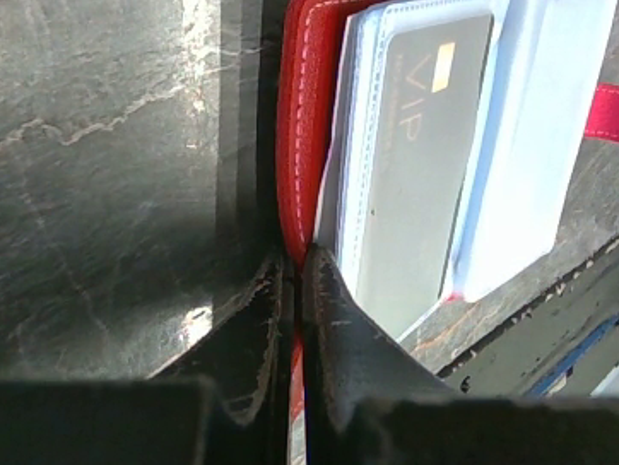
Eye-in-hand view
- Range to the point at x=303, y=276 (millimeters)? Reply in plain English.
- Looking through the camera, the point at x=303, y=276 is about 129 millimeters away.
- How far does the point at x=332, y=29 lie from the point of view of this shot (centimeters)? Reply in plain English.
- Relative to the camera, the point at x=332, y=29 sits at a depth of 12.4 centimeters.
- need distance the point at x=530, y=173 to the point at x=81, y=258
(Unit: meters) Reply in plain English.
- The Euclidean distance from the point at x=530, y=173 to the point at x=81, y=258 measures 0.141 meters.
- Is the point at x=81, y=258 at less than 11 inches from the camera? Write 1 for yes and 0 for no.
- 1
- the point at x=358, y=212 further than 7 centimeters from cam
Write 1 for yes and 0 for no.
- 1
